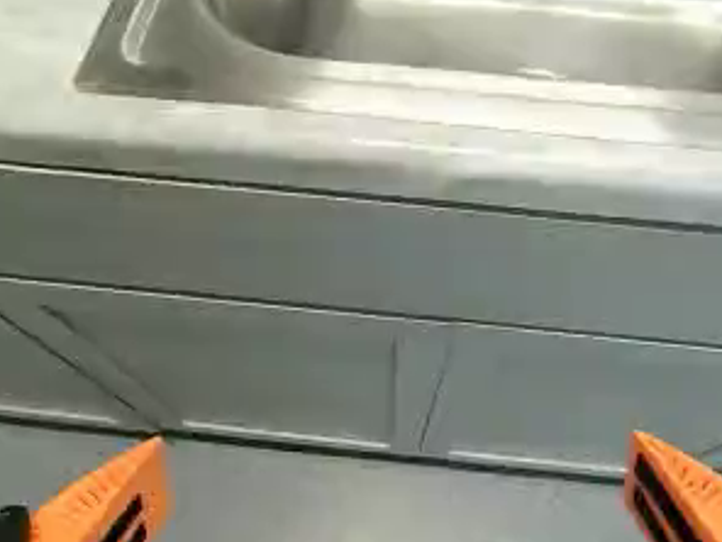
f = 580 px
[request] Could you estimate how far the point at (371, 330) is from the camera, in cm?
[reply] Close to 52 centimetres.
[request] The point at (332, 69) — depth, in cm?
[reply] The depth is 35 centimetres.
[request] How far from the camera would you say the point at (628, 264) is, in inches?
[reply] About 15 inches from the camera.
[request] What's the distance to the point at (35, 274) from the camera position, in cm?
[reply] Approximately 50 centimetres.
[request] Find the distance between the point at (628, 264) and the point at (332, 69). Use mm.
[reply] Somewhere around 221 millimetres.
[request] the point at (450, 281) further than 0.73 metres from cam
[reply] no
